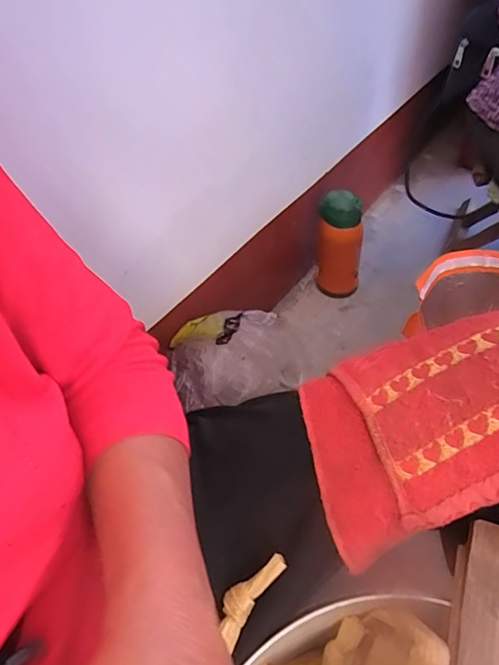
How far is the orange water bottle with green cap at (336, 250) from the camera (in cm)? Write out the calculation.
Endpoints: (342, 189), (337, 298)
True size ≈ 20.2 cm
Size in pixels = √((342 - 337)² + (298 - 189)²) = 109 px
Focal length ≈ 470 px
Distance from the camera = focal length × true size / size in pixels = 470 × 20.2 / 109 = 87.1 cm
